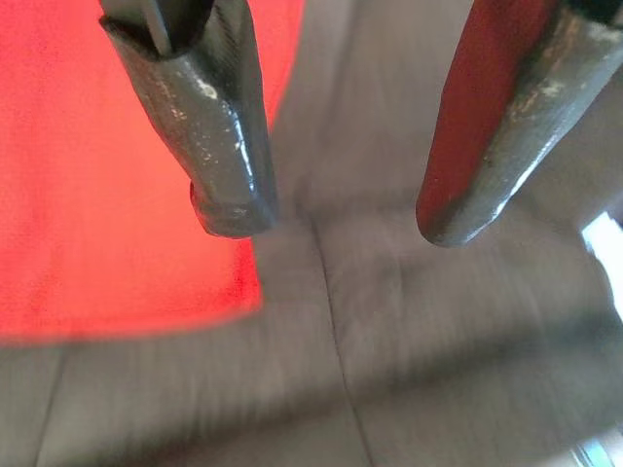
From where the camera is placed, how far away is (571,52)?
0.05 metres

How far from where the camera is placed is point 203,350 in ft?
1.80

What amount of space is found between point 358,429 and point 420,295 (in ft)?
0.82

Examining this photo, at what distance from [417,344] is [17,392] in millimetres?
580

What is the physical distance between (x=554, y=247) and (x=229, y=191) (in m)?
0.93

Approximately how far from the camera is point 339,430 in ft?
1.86

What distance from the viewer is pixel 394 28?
1.610ft

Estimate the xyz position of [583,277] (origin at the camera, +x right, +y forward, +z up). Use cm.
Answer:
(59.4, 84.0, -8.6)

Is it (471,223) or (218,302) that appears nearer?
(471,223)

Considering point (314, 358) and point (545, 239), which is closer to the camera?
point (314, 358)

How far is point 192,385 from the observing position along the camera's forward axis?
21.04 inches

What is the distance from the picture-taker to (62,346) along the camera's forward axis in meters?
0.49

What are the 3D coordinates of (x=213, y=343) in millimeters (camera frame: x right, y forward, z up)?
(-145, 557, -152)

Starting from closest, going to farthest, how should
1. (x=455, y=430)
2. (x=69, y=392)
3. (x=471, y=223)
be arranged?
1. (x=471, y=223)
2. (x=69, y=392)
3. (x=455, y=430)

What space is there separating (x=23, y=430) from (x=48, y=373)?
6.7 centimetres

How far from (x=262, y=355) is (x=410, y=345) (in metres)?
0.26

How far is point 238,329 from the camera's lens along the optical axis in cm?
57.6

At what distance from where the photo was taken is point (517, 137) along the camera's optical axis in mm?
62

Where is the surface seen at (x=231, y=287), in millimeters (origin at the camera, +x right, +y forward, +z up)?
(-123, 572, -73)

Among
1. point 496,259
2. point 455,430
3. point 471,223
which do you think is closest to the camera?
point 471,223

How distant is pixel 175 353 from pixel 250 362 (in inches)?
4.26

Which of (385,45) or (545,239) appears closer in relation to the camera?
(385,45)

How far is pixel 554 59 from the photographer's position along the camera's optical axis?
54 mm
